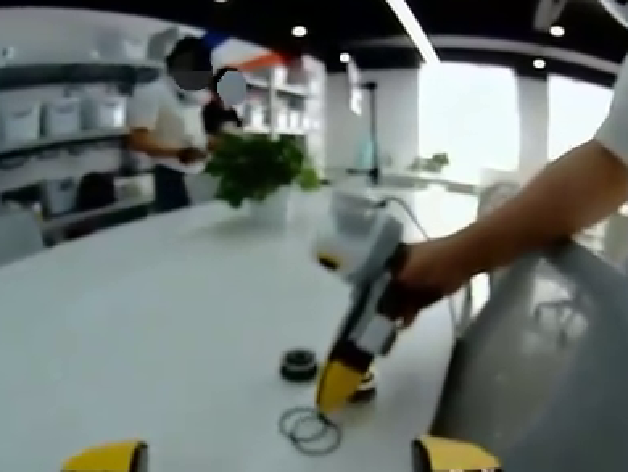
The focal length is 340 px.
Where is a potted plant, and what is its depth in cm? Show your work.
Location: (256, 169)
Edges: (209, 174), (317, 179)
Span in the image = √((317 - 209)² + (179 - 174)²) = 108 px
Real span ≈ 33.0 cm
Depth = focal length × real span / span in the image = 340 × 33.0 / 108 = 103.9 cm
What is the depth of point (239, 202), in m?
1.010
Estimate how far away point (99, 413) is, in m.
0.311
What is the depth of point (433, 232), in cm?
93.7
